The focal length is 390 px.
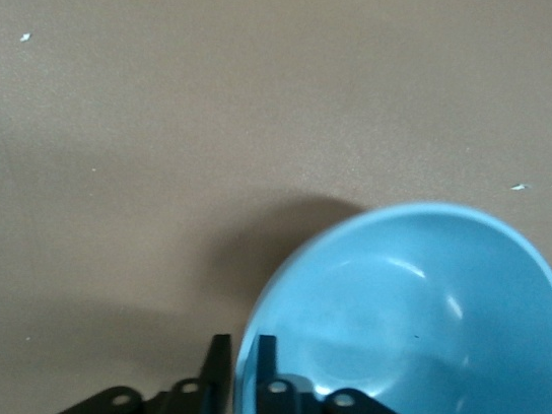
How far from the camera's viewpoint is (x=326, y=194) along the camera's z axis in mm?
182

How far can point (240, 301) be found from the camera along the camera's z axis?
0.583 feet

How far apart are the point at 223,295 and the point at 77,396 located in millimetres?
77

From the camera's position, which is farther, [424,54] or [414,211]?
[424,54]

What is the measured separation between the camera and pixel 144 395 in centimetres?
17.2

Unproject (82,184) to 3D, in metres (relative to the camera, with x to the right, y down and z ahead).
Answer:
(-0.079, -0.009, 0.160)

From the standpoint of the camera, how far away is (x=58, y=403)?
0.17m

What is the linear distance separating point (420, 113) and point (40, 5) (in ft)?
0.54

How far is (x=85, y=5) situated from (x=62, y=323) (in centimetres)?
13.0

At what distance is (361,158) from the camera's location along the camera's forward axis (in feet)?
0.60

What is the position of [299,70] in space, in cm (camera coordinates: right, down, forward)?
(1.0, -5.9, 17.4)

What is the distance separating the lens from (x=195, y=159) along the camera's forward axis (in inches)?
6.62

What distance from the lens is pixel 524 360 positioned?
0.16 meters

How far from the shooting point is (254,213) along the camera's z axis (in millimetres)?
175

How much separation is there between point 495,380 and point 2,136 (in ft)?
0.75

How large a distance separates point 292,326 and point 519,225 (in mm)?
130

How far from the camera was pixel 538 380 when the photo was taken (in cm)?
16.0

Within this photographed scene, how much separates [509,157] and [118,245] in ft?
0.63

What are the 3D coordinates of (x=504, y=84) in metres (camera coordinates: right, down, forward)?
(0.111, -0.059, 0.194)

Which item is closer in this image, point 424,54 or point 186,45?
point 186,45

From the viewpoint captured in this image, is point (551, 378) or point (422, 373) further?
point (422, 373)
